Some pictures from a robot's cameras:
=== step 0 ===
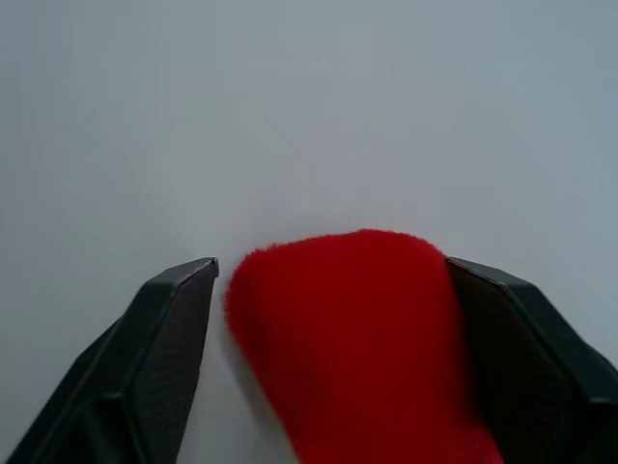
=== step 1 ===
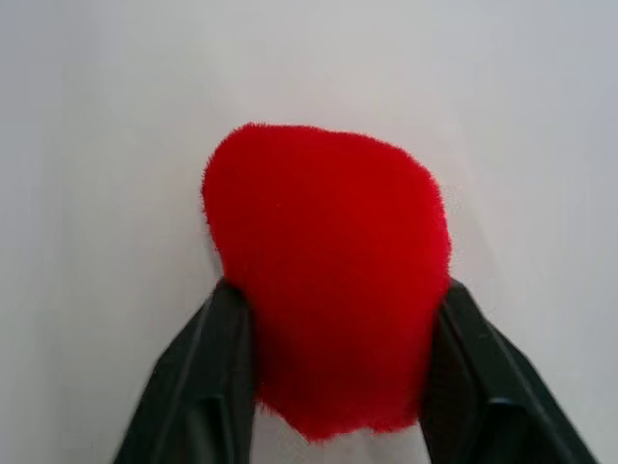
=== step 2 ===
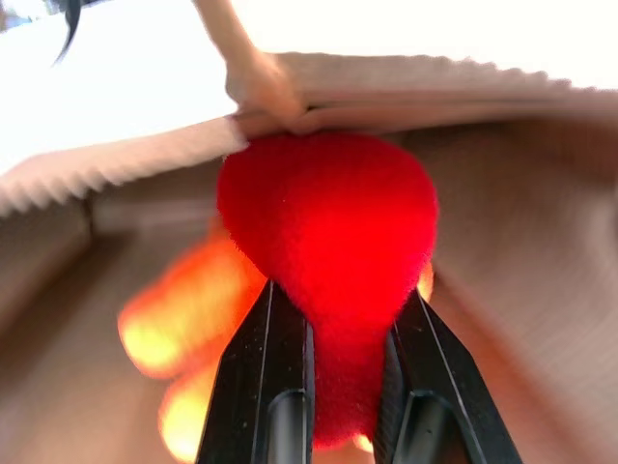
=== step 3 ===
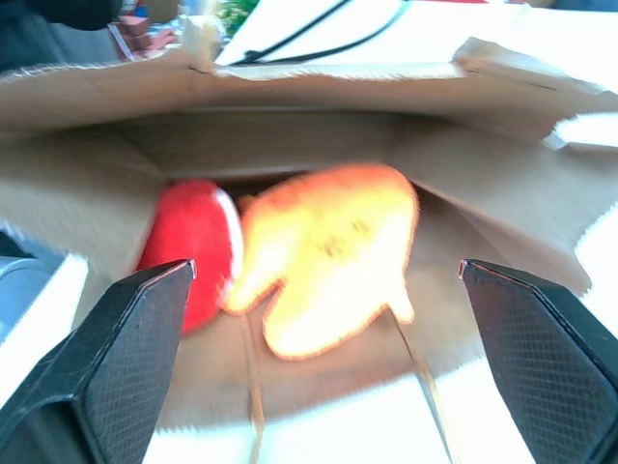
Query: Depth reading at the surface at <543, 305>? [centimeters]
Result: 6.9 cm
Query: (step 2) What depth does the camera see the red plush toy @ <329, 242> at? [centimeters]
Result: 7.1 cm
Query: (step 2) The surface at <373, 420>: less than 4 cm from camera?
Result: no
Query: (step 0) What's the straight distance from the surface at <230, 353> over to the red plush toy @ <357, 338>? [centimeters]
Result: 3.6 cm
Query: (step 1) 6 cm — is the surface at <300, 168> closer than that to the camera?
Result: no
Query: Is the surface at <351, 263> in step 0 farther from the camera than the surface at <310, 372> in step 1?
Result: yes
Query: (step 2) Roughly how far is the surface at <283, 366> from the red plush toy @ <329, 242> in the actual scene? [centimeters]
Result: 2.3 cm
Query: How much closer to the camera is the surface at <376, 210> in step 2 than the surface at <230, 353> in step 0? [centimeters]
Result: 2.5 cm
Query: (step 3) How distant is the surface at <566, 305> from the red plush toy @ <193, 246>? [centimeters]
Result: 14.3 cm
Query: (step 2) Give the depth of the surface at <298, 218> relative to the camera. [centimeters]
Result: 7.4 cm
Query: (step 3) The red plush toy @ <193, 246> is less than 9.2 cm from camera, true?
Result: no
